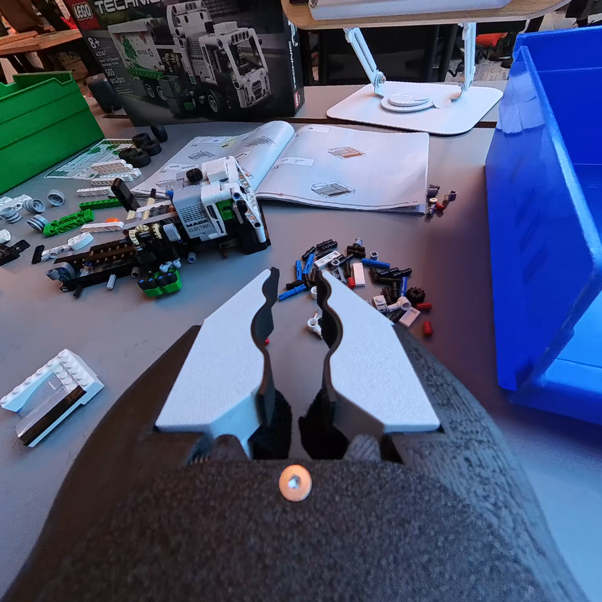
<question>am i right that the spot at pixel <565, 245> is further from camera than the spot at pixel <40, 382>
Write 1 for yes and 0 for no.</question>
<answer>0</answer>
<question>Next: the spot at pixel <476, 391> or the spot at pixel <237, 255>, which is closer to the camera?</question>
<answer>the spot at pixel <476, 391></answer>
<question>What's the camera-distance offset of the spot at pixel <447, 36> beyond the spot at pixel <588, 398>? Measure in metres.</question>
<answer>around 0.926 m</answer>
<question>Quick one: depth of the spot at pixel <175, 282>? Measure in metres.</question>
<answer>around 0.233 m</answer>
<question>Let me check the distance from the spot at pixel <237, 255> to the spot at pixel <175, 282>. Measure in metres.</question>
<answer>around 0.064 m</answer>
